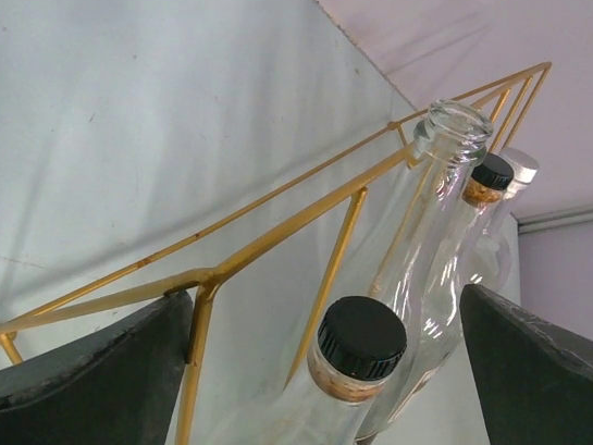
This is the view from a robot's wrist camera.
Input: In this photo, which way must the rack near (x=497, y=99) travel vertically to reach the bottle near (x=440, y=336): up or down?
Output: down
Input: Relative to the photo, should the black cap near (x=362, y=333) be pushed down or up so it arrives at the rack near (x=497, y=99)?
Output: up
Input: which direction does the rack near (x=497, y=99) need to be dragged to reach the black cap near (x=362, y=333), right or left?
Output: left
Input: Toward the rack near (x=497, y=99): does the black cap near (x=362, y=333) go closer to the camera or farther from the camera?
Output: farther
